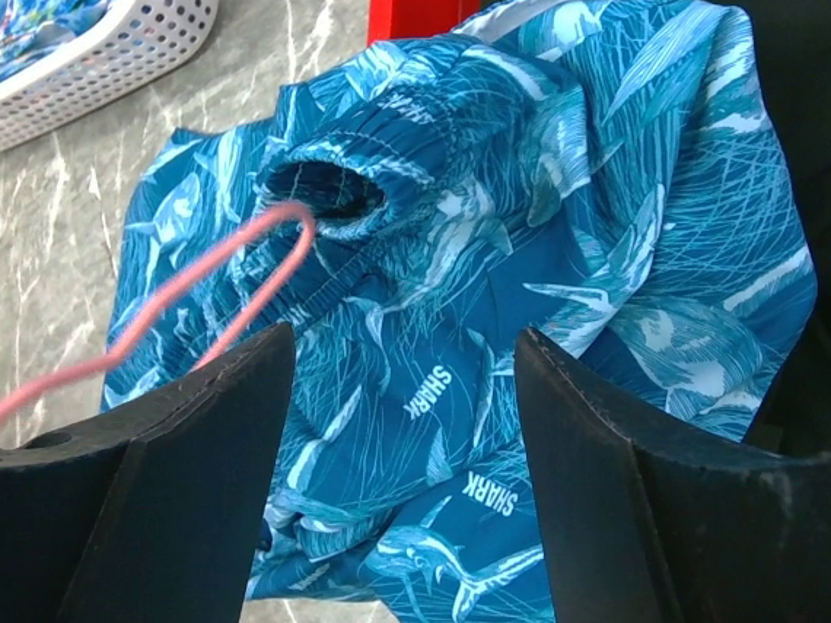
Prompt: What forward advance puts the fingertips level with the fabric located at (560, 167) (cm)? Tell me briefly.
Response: 7.1 centimetres forward.

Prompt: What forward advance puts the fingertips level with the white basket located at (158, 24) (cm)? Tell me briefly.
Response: 27.6 centimetres forward.

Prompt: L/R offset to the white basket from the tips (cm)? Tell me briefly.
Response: It comes to 16.8 centimetres to the left.

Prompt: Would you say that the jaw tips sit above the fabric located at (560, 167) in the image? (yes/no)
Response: No.

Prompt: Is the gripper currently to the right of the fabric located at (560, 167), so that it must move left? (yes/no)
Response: No.

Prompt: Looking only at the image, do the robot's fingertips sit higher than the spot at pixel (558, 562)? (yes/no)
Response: Yes.

